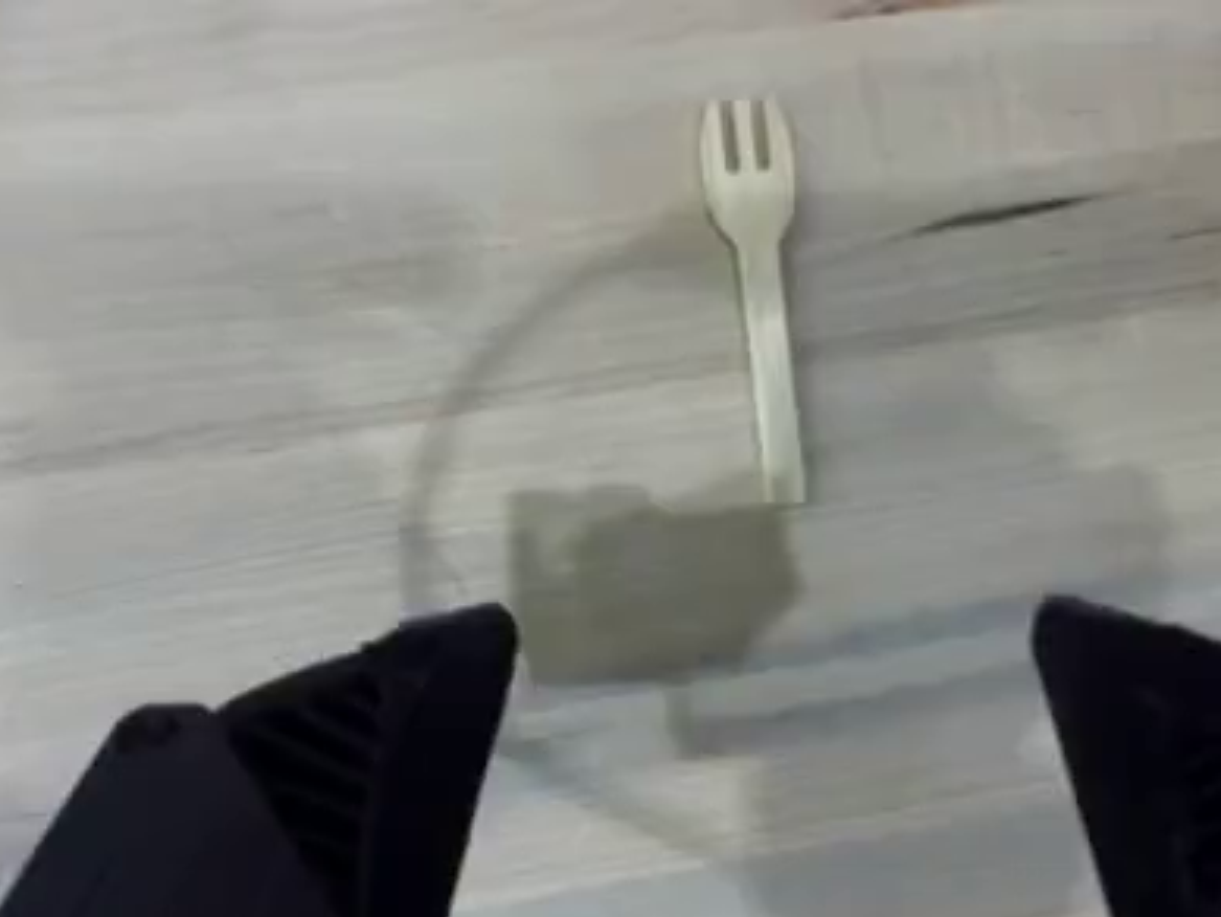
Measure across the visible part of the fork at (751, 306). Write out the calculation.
Real span ≈ 9.1 cm
Opposite edges: (745, 98), (755, 431)
Apparent span = sqrt((755 - 745)^2 + (431 - 98)^2) = 333 px
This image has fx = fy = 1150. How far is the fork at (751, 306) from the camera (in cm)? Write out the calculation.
Distance from the camera = focal length * real span / apparent span = 1150 * 9.1 / 333 = 31.4 cm
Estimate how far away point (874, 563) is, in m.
0.34
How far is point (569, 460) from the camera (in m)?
0.33
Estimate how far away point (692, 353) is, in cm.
32.5
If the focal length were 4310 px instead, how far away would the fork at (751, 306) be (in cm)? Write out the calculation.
Distance from the camera = focal length * real span / apparent span = 4310 * 9.1 / 333 = 117.8 cm
